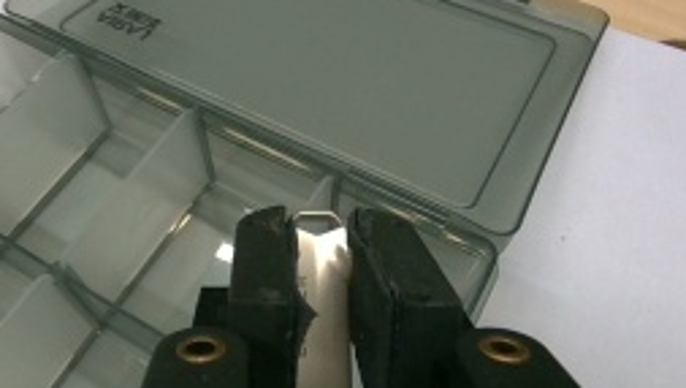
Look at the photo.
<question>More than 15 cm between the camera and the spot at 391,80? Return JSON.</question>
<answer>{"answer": true}</answer>
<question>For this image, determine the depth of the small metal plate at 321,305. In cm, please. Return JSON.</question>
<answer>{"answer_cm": 9.1}</answer>
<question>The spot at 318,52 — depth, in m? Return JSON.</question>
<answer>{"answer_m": 0.241}</answer>
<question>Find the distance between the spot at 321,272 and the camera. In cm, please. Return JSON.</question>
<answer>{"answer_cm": 9.2}</answer>
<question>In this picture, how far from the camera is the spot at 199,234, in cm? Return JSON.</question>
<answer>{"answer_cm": 19.9}</answer>
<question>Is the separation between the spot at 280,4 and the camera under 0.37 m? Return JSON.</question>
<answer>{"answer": true}</answer>
